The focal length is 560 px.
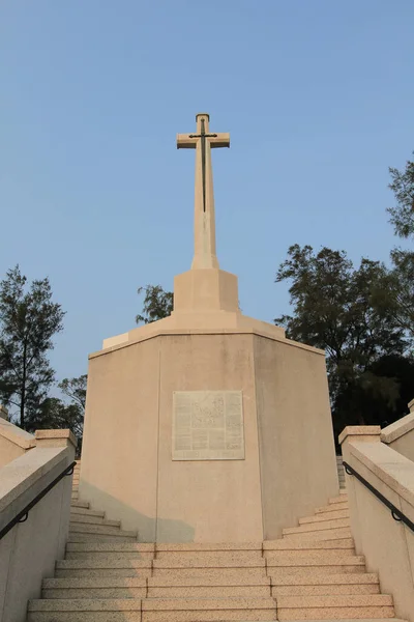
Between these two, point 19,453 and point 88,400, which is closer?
point 19,453

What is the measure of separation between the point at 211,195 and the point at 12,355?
1716 centimetres

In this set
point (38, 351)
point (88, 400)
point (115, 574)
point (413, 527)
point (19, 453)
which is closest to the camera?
point (413, 527)

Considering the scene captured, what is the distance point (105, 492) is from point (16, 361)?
18244mm

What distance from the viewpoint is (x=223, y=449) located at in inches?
355

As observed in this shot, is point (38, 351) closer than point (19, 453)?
No

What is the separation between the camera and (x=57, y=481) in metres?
6.05

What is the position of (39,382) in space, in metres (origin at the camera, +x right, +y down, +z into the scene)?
(-7.80, 3.31, 26.23)

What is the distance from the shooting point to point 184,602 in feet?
16.7

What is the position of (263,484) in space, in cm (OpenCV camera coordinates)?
(89, 275, 891)

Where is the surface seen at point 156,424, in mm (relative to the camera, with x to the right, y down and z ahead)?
(-834, 1883, 9336)

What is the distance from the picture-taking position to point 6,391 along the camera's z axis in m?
25.3

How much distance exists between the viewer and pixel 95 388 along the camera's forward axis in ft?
34.7

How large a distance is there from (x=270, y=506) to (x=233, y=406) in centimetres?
166

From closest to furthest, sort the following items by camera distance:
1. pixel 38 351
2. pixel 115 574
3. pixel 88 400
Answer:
pixel 115 574 → pixel 88 400 → pixel 38 351

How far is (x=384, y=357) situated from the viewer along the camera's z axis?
27859 millimetres

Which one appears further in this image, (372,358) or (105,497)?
(372,358)

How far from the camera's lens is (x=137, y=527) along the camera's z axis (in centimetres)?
889

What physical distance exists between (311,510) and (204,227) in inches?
239

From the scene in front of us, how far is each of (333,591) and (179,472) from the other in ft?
13.0

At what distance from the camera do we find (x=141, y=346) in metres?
10.2

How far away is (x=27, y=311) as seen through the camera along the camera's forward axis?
87.3ft

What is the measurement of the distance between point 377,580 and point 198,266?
741cm
